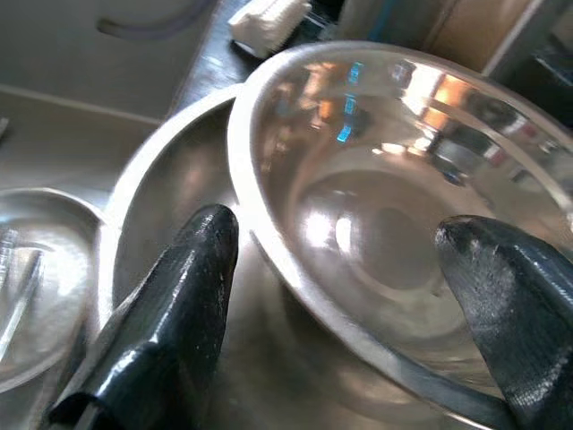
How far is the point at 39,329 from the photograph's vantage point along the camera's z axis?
0.297m

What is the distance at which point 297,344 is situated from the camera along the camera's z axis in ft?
0.390

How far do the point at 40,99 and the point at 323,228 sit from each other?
19.45 inches

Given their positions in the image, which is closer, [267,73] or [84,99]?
[267,73]

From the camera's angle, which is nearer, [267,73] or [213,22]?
[267,73]

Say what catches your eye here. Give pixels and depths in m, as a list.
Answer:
- wider bowl (162,171): 0.123 m
- top bowl (385,198): 0.153 m

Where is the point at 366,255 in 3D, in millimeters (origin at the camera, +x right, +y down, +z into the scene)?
(31, 19, 138)

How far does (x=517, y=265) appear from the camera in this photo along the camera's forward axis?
0.068 meters

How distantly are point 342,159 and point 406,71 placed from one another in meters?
0.046

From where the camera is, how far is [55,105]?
470 millimetres

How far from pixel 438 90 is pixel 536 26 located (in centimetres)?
7.4

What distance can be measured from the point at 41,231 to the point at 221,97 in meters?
0.301

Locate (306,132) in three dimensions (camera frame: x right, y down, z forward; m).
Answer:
(0.008, -0.030, 0.145)

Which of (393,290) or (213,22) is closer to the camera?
(393,290)

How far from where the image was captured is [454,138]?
0.154 m

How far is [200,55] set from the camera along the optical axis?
0.693 feet

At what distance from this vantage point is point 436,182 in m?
0.158

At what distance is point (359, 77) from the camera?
14.9 cm
